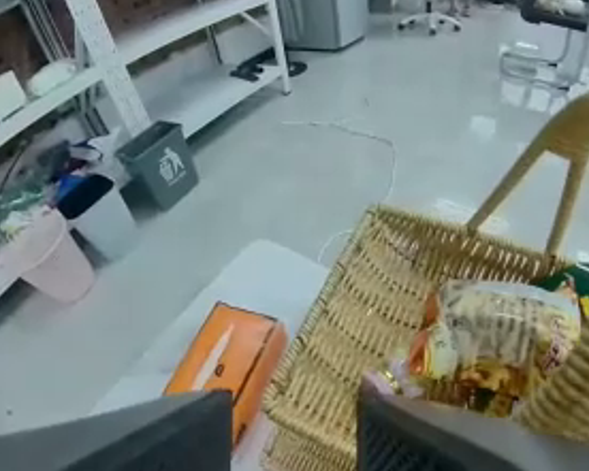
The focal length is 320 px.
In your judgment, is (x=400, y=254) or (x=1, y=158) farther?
(x=1, y=158)

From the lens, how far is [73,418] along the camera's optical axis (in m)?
0.77

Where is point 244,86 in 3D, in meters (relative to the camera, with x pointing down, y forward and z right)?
(-0.813, 1.646, -0.271)

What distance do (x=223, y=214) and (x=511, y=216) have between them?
1070 millimetres

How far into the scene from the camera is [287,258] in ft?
1.60

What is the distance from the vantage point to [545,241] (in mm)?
907

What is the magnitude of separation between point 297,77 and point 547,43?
2257 millimetres

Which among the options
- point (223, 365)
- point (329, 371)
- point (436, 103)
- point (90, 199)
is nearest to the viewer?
point (329, 371)

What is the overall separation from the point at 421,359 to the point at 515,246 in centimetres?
10.4

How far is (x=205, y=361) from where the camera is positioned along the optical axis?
0.32m

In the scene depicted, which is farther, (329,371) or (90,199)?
(90,199)

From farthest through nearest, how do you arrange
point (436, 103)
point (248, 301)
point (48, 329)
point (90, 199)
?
point (436, 103), point (90, 199), point (48, 329), point (248, 301)

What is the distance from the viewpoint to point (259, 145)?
1540mm

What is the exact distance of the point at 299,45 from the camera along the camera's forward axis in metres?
2.44

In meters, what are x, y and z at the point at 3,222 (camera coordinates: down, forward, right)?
(-0.056, 1.051, -1.196)

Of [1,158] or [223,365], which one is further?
[1,158]

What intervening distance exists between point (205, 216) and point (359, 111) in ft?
3.20

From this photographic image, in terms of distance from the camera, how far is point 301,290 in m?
0.45

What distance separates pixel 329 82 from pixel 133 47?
1.23m

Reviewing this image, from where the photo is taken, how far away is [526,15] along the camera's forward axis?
4.722 ft

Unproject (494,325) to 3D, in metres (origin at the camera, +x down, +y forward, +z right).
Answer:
(0.040, 0.128, 0.090)

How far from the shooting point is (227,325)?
1.131 ft

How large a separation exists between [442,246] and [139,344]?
972mm
